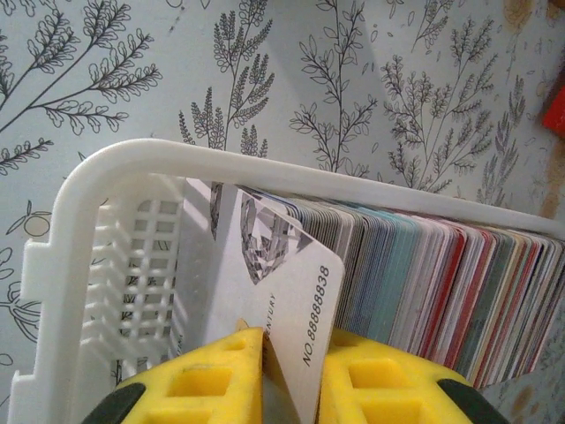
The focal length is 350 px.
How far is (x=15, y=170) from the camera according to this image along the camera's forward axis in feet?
0.338

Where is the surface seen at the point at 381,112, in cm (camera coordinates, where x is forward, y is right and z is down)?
(16.7, 4.7, -4.8)

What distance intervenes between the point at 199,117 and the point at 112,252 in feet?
0.190

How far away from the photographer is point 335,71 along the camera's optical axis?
0.148 meters

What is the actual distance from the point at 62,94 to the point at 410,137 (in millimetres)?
155

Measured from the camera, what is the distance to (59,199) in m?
0.076

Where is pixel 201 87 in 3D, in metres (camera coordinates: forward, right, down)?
(0.123, -0.030, -0.044)

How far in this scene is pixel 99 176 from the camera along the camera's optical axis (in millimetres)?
79

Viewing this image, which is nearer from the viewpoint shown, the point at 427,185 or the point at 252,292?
the point at 252,292

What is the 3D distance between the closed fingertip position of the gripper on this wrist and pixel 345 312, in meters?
0.024

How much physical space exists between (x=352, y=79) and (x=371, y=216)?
76mm

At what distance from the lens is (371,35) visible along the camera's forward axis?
151mm

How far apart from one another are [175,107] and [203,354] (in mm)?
84

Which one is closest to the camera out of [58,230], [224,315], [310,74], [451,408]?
[451,408]

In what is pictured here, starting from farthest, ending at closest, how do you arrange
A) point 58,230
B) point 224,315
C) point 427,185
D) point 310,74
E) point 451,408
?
point 427,185
point 310,74
point 224,315
point 58,230
point 451,408

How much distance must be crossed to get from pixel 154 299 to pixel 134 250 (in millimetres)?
23

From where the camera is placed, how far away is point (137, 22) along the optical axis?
0.353ft

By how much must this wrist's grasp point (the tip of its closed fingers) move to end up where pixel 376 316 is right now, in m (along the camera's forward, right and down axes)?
(0.025, 0.030, 0.000)

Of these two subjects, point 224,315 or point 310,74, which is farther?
point 310,74

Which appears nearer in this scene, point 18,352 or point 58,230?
point 58,230

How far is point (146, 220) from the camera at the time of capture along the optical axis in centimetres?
12.6

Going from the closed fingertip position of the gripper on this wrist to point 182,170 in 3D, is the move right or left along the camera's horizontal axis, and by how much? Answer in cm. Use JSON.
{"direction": "left", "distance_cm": 2.7}

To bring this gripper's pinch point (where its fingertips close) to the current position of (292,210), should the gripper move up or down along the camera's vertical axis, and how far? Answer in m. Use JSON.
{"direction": "up", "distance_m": 0.036}

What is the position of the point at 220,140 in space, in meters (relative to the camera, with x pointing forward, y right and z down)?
(0.132, -0.025, -0.027)

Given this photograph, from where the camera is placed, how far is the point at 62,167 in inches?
4.29

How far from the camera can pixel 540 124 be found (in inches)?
9.46

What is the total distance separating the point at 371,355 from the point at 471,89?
181mm
